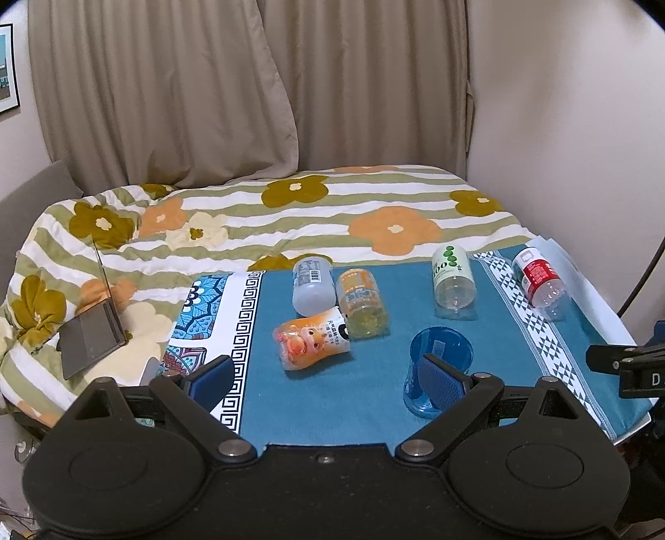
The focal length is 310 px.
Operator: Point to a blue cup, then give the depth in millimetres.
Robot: (451, 345), 296 mm
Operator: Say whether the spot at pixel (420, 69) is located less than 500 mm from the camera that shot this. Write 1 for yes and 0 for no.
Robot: 0
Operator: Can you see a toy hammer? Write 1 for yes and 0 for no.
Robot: 0
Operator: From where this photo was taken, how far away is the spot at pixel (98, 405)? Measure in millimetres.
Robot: Looks like 75 mm.
